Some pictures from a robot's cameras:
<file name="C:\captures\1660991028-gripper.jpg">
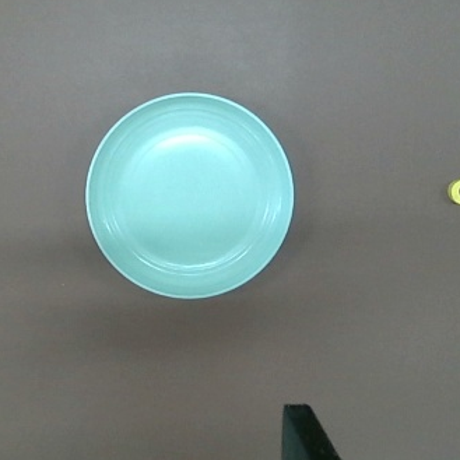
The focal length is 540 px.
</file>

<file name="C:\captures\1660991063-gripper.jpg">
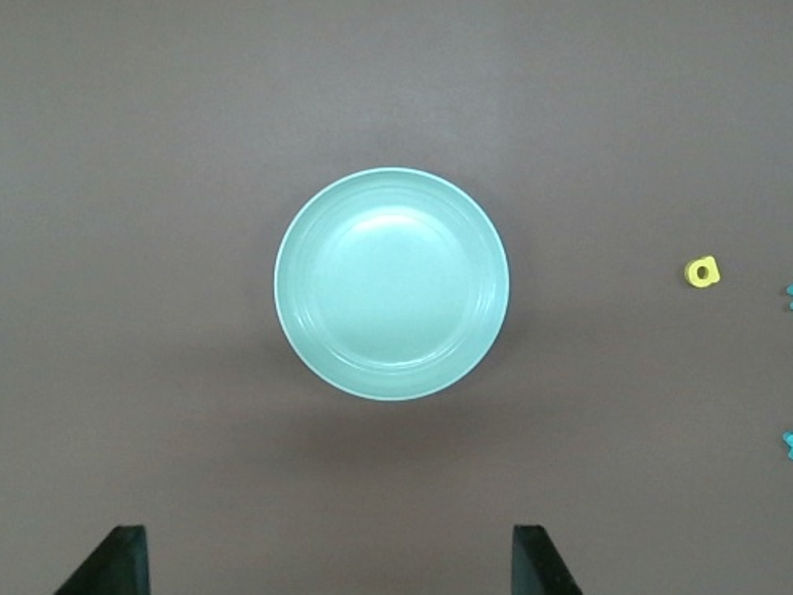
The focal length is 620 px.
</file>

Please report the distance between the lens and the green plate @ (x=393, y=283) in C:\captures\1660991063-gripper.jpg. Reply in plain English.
It's roughly 53.6 cm from the lens.
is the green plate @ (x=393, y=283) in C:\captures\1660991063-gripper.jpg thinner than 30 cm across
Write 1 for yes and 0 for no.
1
